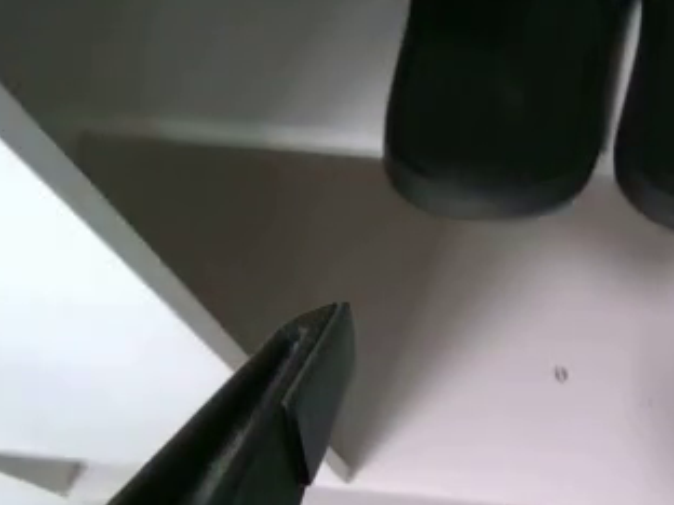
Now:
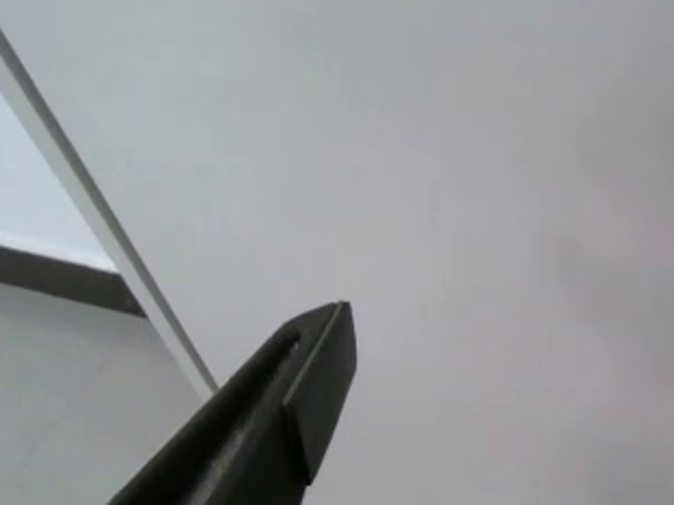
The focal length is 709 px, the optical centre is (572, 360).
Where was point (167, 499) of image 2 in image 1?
on the gripper
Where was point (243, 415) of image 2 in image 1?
on the gripper
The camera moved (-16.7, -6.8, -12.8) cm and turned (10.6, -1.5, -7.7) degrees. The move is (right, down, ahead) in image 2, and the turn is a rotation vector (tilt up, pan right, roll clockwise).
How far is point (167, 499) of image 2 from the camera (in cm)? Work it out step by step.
In image 1: it moves with the camera, so can't triangulate
Depth ≈ 8.1 cm
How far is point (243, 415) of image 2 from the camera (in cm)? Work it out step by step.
In image 1: it moves with the camera, so can't triangulate
Depth ≈ 9.5 cm
